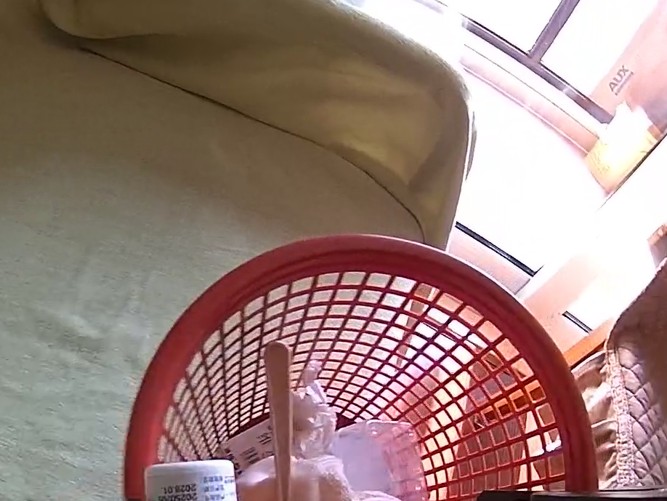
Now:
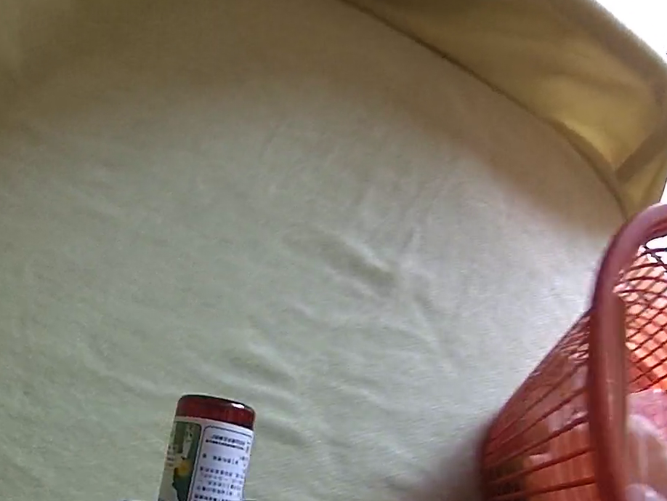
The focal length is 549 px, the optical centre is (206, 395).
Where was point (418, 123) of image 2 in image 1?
[160, 181]
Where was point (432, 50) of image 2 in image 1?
[201, 99]
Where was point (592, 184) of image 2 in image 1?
[372, 204]
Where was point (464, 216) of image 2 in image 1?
[194, 267]
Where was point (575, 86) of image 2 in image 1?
[350, 107]
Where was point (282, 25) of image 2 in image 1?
[42, 105]
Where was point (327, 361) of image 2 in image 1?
[30, 429]
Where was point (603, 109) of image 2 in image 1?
[382, 125]
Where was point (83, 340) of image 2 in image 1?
out of view
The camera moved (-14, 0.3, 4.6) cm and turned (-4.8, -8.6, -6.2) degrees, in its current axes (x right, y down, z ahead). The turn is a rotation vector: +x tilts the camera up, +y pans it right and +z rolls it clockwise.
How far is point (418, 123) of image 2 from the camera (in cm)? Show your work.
Match in image 1: (160, 181)
Lens distortion: too large to triangulate
Depth ≈ 42.9 cm
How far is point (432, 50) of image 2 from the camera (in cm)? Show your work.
Match in image 1: (201, 99)
Lens distortion: too large to triangulate
Depth ≈ 49.3 cm
